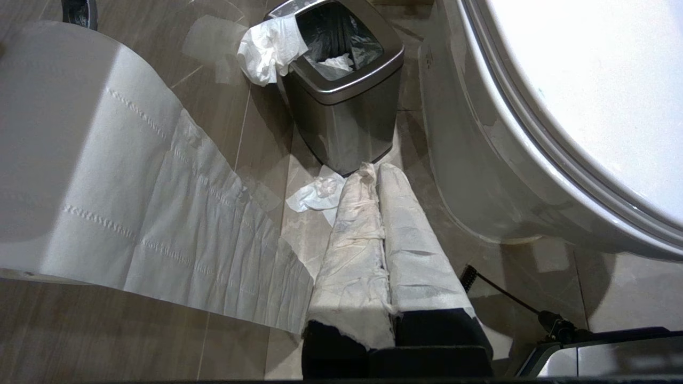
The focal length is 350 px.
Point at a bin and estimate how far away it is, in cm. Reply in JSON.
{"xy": [342, 102], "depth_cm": 53.4}
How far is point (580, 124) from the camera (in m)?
0.296
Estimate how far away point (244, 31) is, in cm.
51.5
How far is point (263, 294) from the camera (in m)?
0.342
